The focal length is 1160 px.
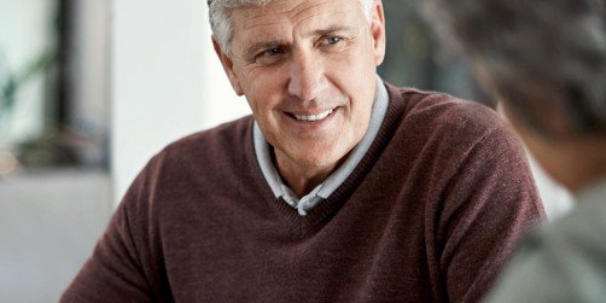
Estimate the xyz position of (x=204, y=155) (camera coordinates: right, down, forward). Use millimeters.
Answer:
(-161, 6, 1900)

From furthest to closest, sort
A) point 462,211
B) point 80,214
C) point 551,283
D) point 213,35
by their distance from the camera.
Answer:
point 80,214, point 213,35, point 462,211, point 551,283

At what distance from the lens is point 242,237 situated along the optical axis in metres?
1.77

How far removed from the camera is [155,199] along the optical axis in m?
1.87

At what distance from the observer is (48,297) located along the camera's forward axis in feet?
16.9

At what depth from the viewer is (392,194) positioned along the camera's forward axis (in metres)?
1.66

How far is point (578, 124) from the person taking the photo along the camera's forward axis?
0.78 meters

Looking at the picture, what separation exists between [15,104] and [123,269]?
4.60 m

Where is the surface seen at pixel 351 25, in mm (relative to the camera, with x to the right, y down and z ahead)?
(69, -177, 1653)

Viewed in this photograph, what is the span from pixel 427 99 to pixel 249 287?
39 cm

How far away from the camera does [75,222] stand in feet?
17.5

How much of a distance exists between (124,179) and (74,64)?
381cm

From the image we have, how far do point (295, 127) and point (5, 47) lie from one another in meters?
4.95

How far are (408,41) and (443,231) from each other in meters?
5.22

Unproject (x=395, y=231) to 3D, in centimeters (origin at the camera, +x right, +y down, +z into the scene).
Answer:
(13, 11, 161)

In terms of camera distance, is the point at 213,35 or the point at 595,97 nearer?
the point at 595,97

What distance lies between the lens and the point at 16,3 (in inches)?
254

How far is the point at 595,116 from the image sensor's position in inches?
30.4

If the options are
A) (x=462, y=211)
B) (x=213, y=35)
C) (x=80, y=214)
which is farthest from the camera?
(x=80, y=214)

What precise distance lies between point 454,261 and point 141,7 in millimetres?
1645

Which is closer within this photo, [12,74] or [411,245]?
[411,245]

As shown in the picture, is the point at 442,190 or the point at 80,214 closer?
the point at 442,190

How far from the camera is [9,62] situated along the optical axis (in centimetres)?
633
